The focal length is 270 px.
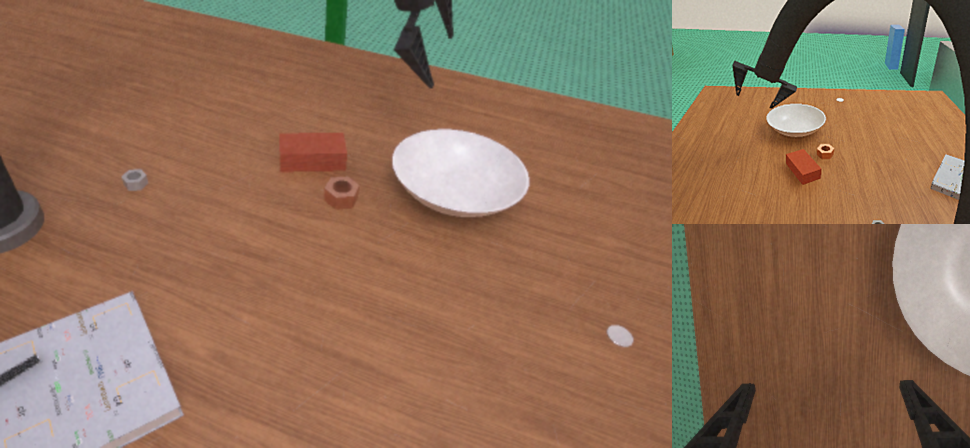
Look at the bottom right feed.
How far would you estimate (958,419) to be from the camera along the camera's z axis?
250 millimetres

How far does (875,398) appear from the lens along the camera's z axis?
0.278m

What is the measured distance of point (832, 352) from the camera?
0.285m

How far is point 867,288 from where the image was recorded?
25.3cm

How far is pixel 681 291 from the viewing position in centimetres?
146.1

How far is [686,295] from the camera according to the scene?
1.452 m

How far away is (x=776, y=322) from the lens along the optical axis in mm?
305

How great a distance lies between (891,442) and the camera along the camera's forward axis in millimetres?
283
